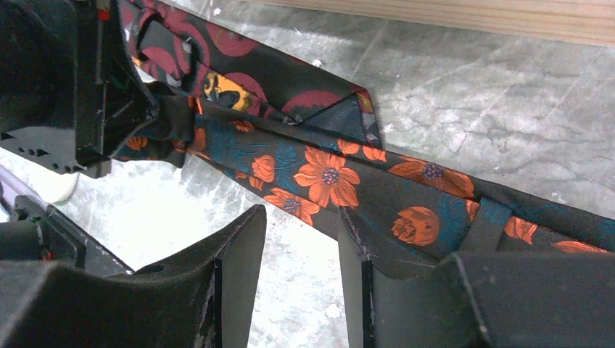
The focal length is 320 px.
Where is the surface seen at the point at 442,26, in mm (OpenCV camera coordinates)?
(69, -78, 166)

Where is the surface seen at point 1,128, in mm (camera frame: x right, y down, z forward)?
(-123, -17, 123)

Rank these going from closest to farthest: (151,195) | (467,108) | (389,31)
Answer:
(467,108)
(389,31)
(151,195)

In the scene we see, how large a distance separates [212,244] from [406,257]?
5.6 centimetres

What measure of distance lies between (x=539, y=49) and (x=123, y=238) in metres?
0.376

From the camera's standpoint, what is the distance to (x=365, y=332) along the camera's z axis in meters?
0.072

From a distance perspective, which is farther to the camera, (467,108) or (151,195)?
(151,195)

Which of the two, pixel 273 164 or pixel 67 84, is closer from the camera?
pixel 67 84

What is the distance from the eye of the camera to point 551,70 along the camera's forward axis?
0.467 ft

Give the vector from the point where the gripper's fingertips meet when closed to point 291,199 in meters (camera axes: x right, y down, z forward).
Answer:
(-0.008, -0.001, 0.050)

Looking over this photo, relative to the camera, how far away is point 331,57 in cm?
20.1

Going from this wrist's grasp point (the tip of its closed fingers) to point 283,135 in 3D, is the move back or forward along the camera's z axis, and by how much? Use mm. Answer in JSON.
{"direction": "forward", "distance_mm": 51}

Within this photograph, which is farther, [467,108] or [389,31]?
[389,31]

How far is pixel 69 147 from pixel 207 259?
0.369 ft

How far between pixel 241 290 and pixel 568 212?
0.447ft

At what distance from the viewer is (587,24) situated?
0.125 metres

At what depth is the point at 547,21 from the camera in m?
0.130

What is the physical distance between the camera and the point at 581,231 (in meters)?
0.129

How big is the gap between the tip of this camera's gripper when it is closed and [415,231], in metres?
0.058

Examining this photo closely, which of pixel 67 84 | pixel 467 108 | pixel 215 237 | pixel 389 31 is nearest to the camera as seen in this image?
pixel 215 237

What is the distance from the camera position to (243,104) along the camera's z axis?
0.231m

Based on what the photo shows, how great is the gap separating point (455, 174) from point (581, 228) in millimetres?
53

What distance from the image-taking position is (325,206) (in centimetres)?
18.4

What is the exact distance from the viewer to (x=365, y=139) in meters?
0.182

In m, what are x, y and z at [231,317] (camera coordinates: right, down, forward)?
(-0.023, 0.042, 0.089)

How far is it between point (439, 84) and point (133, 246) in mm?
316

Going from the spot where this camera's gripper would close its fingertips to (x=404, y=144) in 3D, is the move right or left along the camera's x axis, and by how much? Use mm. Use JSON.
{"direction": "right", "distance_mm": 57}
